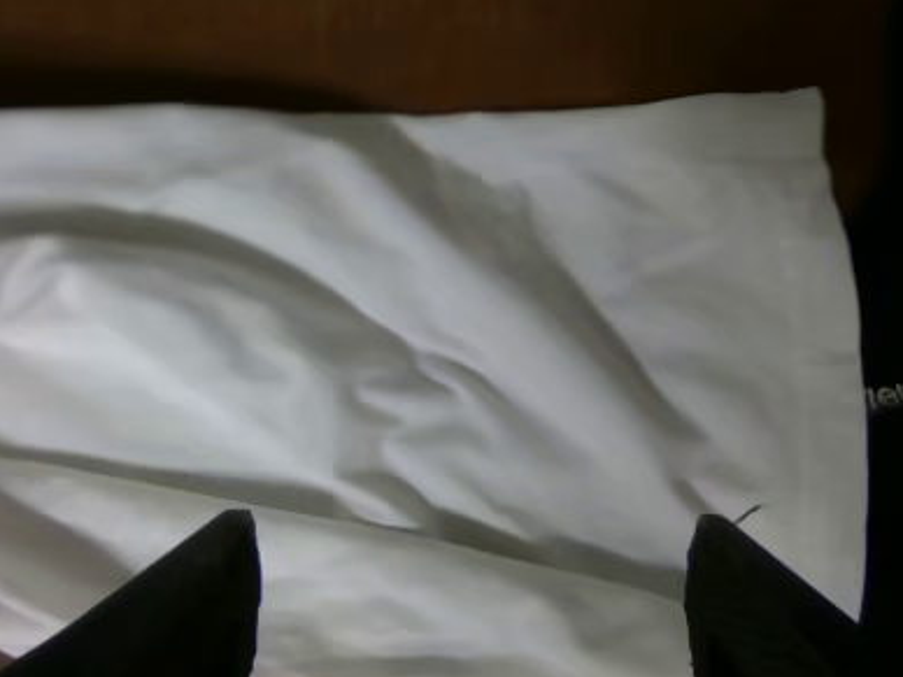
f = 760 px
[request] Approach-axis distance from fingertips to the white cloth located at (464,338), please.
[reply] 6.4 inches
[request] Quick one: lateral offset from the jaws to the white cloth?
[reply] left: 0.2 inches
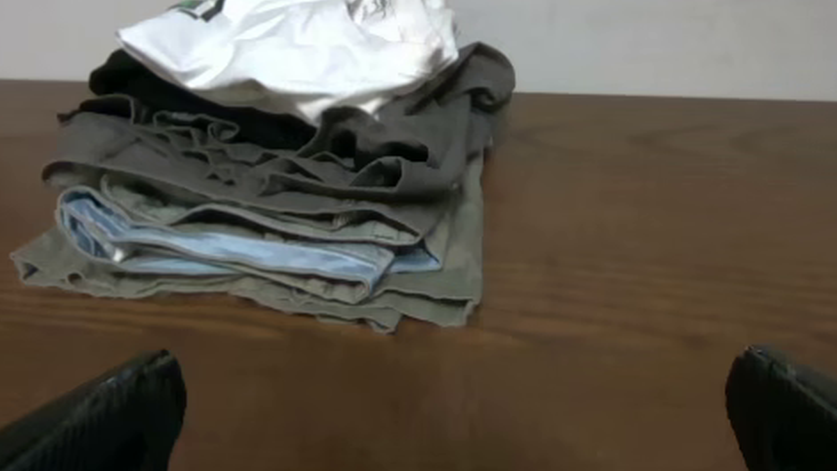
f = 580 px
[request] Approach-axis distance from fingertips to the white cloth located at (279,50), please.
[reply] 11.7 inches
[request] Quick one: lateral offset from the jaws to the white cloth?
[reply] left: 4.6 inches
